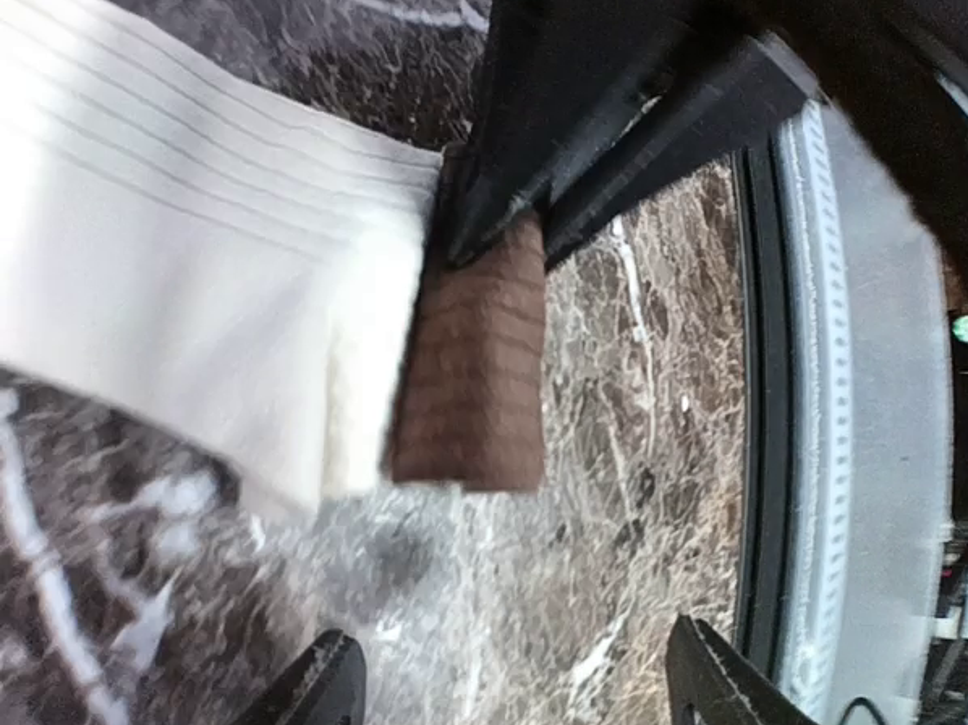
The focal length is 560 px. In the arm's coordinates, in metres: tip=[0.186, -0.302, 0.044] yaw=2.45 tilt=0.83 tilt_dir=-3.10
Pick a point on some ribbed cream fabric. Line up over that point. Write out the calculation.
Ribbed cream fabric: at (214, 240)
Where the gripper would land: (421, 606)
Offset right in the picture: about -0.048 m
Offset up in the picture: about 0.080 m
Picture right, in the arm's axes = (cos(yaw), sin(yaw)) = (cos(2.45), sin(2.45)) = (-0.770, 0.638)
Picture up, in the arm's axes = (-sin(yaw), cos(yaw)) = (-0.638, -0.770)
Move = offset right * picture right + offset up * picture up = -0.048 * (-0.770, 0.638) + 0.080 * (-0.638, -0.770) = (-0.014, -0.092) m
Goal = tip + move = (0.186, -0.302) + (-0.014, -0.092) = (0.172, -0.394) m
Length of the move = sqrt((-0.014)^2 + (-0.092)^2) = 0.093 m
Lined up before moving (within 0.02 m)? 0.093 >= 0.02, so no
